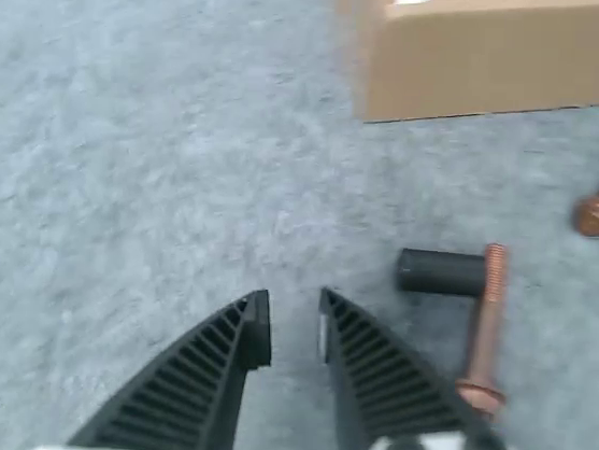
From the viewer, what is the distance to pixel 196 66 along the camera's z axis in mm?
272

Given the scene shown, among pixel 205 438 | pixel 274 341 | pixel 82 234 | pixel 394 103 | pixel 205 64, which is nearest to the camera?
pixel 205 438

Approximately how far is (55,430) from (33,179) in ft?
0.39

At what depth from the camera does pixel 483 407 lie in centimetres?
17.8

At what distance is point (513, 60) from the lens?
22.5 centimetres

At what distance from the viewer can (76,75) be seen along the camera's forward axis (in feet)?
0.87

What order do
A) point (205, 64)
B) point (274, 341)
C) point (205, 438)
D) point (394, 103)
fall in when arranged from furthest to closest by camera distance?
point (205, 64) → point (394, 103) → point (274, 341) → point (205, 438)

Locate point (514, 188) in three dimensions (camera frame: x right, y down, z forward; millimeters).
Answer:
(105, -18, 238)

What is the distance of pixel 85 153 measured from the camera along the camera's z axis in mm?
242

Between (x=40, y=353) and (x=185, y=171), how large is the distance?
10.1cm

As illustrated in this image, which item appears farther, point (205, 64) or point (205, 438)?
point (205, 64)

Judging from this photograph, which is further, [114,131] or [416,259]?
[114,131]

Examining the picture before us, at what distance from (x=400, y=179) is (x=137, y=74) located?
0.506ft

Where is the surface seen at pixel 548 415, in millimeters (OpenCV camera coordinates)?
(97, 74, 191)

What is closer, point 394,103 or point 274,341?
point 274,341

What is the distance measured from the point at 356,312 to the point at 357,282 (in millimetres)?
107

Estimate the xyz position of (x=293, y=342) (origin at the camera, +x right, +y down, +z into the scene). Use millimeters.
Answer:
(-3, 49, 202)

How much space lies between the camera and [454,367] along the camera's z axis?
0.20 metres

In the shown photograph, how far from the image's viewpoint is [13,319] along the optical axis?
0.20m

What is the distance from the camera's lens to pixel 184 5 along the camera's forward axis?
295mm

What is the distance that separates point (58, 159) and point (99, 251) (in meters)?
0.06

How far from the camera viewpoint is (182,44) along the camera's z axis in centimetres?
27.9

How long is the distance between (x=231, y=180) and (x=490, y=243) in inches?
4.90
